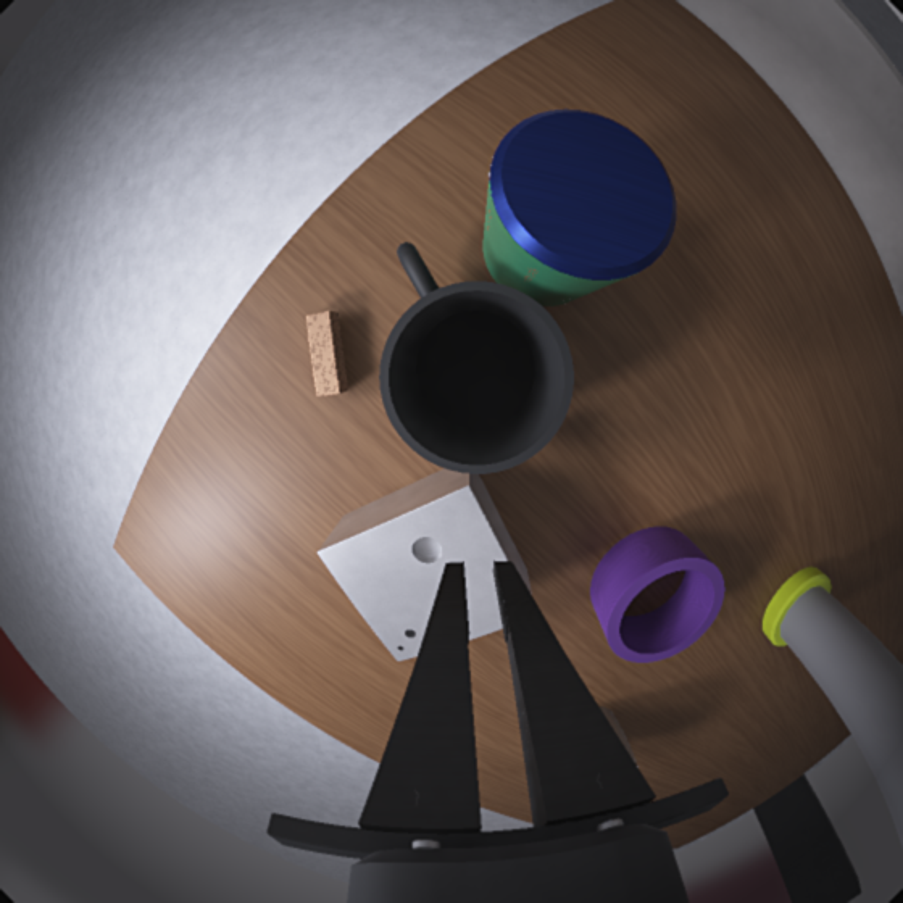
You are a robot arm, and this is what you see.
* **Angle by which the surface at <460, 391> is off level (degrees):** 0
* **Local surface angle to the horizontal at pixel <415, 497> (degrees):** 90
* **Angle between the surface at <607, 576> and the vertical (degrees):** 0
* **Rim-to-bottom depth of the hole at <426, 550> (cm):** 0.6
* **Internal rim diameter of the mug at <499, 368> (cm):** 7.8
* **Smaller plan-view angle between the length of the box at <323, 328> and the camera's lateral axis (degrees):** 84
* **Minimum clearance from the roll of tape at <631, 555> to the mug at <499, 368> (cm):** 12.0
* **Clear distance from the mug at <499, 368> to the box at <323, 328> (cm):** 4.1
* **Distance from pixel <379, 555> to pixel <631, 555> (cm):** 16.8
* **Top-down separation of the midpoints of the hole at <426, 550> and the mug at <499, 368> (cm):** 9.9
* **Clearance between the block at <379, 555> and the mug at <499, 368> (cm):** 1.4
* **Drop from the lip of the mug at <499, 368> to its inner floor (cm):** 7.0
